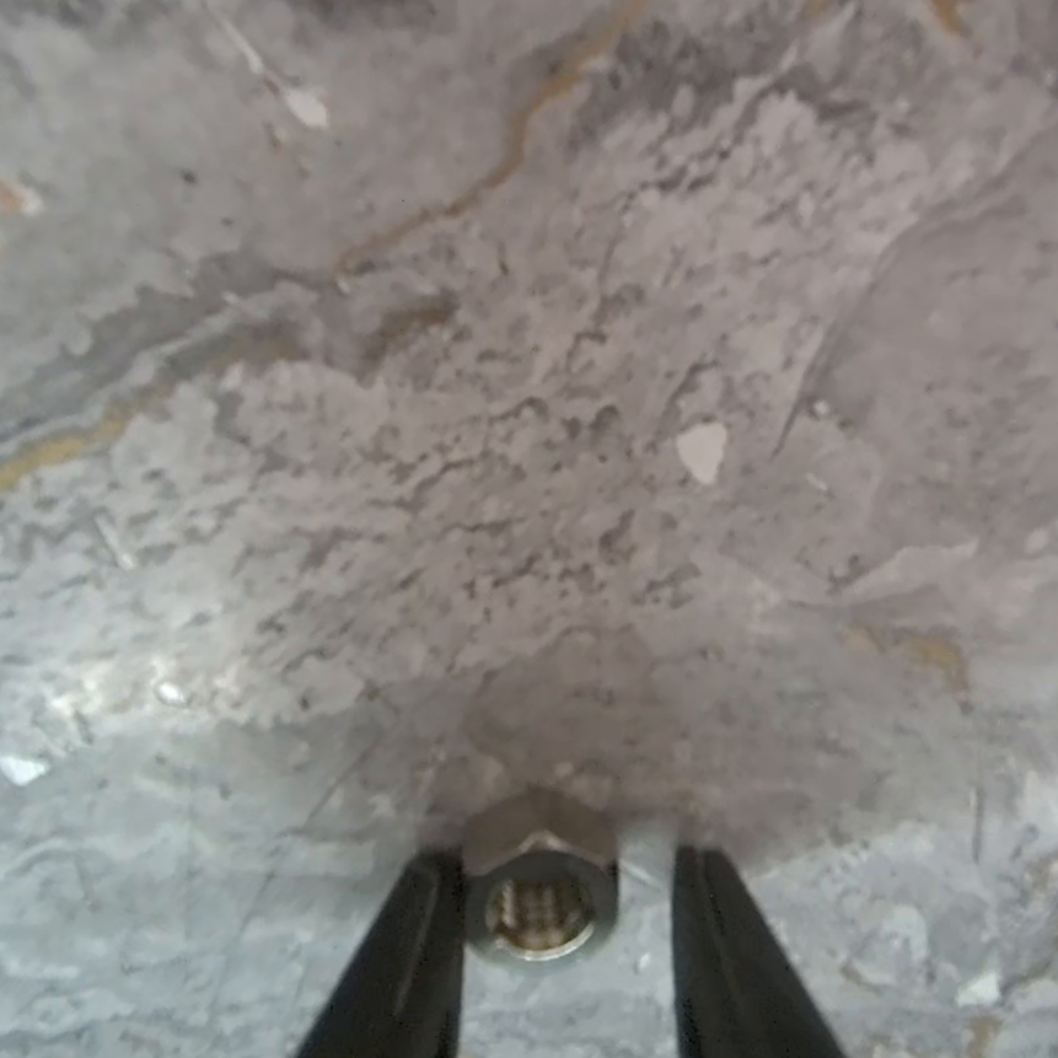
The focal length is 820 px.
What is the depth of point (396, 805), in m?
0.090
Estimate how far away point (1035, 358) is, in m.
0.082
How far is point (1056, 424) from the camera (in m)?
0.085
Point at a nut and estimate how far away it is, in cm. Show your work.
Location: (537, 847)
Opposite edges: (540, 788), (540, 961)
Size in pixels = 961 - 788 = 173 px
Actual size: about 1.8 cm
Distance from the camera = focal length * actual size / size in pixels = 820 * 1.8 / 173 = 8.5 cm
